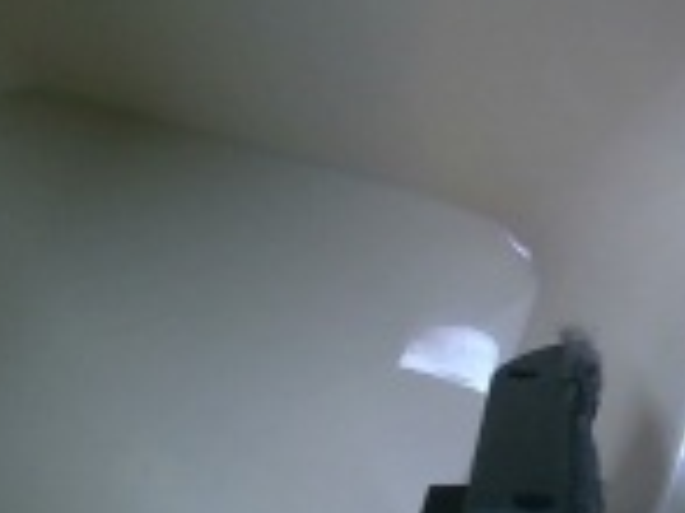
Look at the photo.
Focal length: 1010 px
Distance from the drawer at (184, 380) to the point at (379, 268)?
(A) 101 millimeters
(B) 163 millimeters
(C) 62 millimeters
(D) 38 millimeters
Answer: (D) 38 millimeters
Between the point at (510, 216) and the point at (263, 426), what's the distance?
(A) 55 millimeters
(B) 93 millimeters
Answer: (A) 55 millimeters
Give me the depth of the point at (486, 300).
(A) 121 millimeters
(B) 173 millimeters
Answer: (B) 173 millimeters
Let me check the distance from the point at (486, 300) to the point at (393, 431).
(A) 27 millimeters
(B) 15 millimeters
(C) 8 millimeters
Answer: (A) 27 millimeters
Tell me how far into the scene the drawer at (184, 380) sits, measured from the camera.
(A) 64 millimeters
(B) 182 millimeters
(C) 108 millimeters
Answer: (B) 182 millimeters
What's the range from the camera to the point at (263, 426)?
(A) 174 millimeters
(B) 57 millimeters
(C) 304 millimeters
(D) 99 millimeters
Answer: (A) 174 millimeters
What's the camera's distance to the point at (393, 431)?
(A) 801 millimeters
(B) 167 millimeters
(C) 282 millimeters
(D) 475 millimeters
Answer: (B) 167 millimeters
What is the direct line distance between the point at (226, 356) and the point at (309, 128)?
(A) 43 millimeters
(B) 23 millimeters
(C) 79 millimeters
Answer: (A) 43 millimeters
